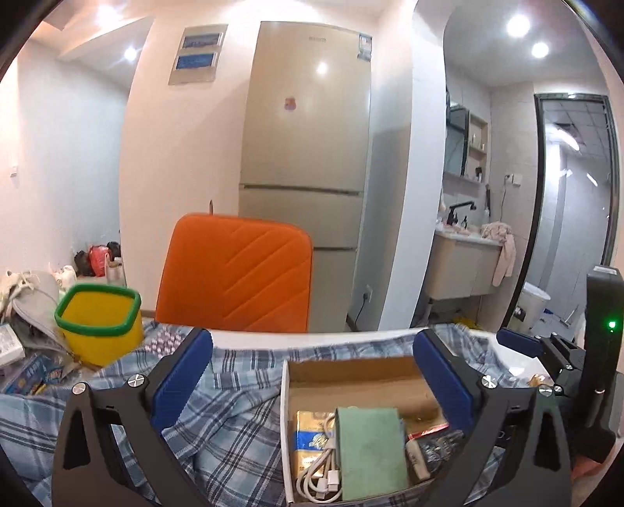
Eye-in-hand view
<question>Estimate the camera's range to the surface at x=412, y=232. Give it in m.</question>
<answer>1.178 metres</answer>
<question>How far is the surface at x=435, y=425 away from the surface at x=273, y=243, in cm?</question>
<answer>39.3 centimetres</answer>
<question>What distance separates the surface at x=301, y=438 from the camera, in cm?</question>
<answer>18.9 centimetres</answer>
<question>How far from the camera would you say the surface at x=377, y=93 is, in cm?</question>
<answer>129.6 centimetres</answer>
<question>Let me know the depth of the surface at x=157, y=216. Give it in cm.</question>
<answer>130.5 centimetres</answer>
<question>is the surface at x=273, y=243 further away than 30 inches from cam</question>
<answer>no</answer>
